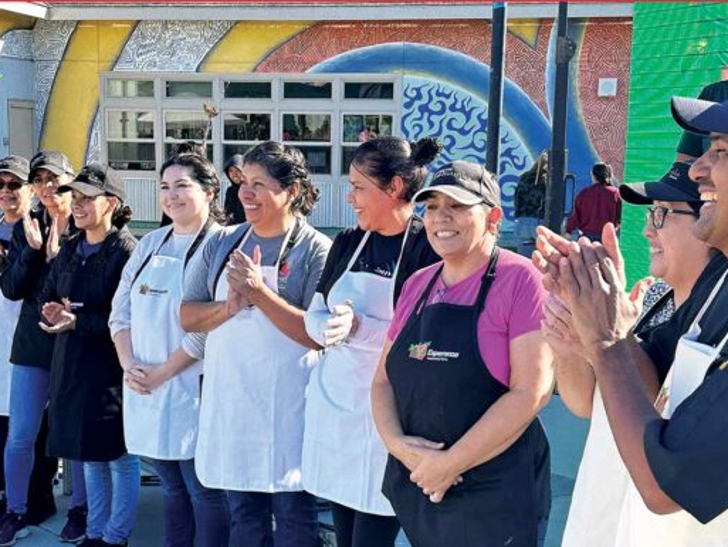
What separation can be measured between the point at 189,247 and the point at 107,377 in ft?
2.45

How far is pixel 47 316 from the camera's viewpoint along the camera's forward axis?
390 centimetres

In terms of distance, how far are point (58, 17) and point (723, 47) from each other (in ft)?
51.1

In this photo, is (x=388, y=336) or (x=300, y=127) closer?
(x=388, y=336)

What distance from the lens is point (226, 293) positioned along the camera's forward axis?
342 centimetres

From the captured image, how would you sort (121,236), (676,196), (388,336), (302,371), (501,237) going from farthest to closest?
(501,237)
(121,236)
(302,371)
(388,336)
(676,196)

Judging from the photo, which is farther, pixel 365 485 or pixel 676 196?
pixel 365 485

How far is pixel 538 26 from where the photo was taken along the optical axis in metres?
18.0

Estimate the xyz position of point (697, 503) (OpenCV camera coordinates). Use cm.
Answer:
(53, 37, 143)

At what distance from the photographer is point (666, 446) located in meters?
1.46

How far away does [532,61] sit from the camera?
18120 mm

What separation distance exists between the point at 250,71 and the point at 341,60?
1.95m

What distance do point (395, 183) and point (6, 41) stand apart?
56.3ft

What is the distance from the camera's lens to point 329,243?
136 inches

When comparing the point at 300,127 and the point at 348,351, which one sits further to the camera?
the point at 300,127

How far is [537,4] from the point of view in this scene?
17.5 m

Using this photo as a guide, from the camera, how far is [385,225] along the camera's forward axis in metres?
3.11

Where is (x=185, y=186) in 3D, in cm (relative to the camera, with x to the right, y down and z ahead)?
(-78, -38, 379)

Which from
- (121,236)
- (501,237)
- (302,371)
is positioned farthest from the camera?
(501,237)

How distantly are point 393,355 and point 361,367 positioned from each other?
1.41 feet

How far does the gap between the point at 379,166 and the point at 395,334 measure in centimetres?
66

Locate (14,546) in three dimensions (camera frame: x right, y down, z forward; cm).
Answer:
(-172, 135, 425)

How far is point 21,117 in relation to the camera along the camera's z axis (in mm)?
18534
